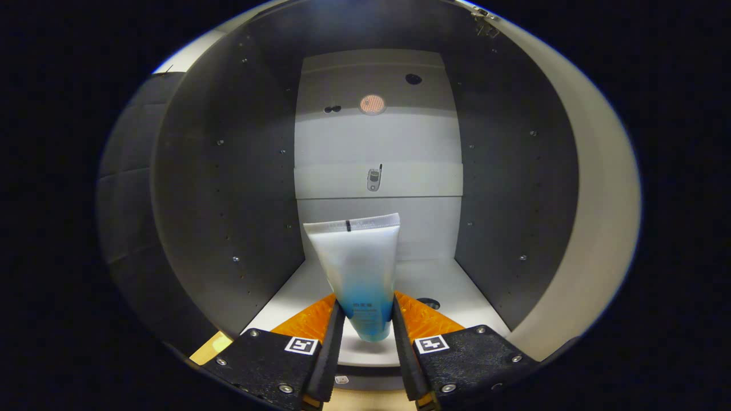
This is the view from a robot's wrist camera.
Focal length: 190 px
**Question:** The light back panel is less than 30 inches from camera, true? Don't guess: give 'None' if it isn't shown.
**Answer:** Yep

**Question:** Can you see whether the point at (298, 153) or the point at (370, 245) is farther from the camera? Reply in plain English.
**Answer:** Comparing the point at (370, 245) and the point at (298, 153), the more distant object is the point at (298, 153).

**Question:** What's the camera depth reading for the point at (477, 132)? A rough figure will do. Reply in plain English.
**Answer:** From the lens, the point at (477, 132) is about 10 inches away.

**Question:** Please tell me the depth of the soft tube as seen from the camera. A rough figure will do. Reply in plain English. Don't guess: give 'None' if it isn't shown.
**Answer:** The distance from the camera to the soft tube is 4 inches.

